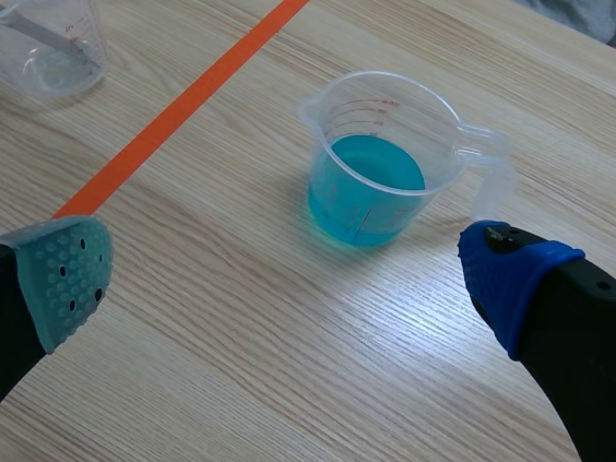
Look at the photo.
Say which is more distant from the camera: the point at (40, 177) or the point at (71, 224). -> the point at (40, 177)
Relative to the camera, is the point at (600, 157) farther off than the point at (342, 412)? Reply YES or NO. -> YES
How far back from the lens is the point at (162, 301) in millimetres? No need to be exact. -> ~276 millimeters
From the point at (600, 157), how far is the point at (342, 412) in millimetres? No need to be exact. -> ~315 millimeters
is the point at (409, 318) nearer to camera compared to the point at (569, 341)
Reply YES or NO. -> NO
